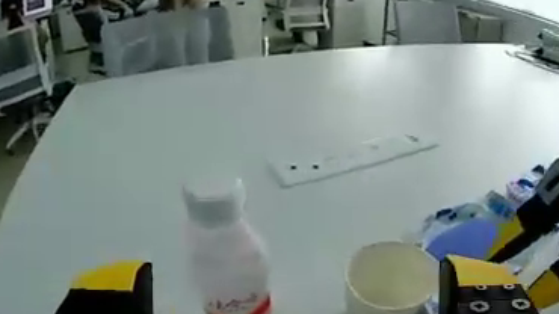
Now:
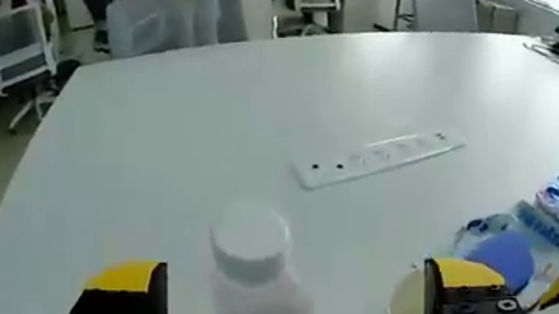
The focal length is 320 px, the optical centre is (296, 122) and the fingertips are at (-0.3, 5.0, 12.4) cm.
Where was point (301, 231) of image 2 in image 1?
[276, 223]
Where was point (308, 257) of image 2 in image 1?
[283, 243]
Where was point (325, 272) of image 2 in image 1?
[298, 256]
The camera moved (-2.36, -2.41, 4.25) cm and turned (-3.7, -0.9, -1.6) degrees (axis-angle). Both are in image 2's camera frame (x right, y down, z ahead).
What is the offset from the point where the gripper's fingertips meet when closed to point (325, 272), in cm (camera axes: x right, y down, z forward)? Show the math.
Match in image 1: (298, 256)
Lens distortion: too large to triangulate
Estimated depth ≈ 28.5 cm
Right of the camera ≈ 2.8 cm
Down from the camera ≈ 14.5 cm
Offset = (right, down, depth) − fingertips = (2.8, 14.5, 28.5) − (-0.3, 5.0, 12.4) = (3.1, 9.5, 16.1) cm
If I closed now, would that point be between the fingertips? no
